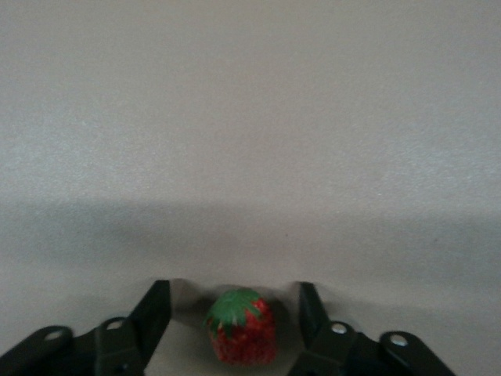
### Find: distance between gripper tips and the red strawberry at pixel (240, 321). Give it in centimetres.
Close to 3.6 cm.

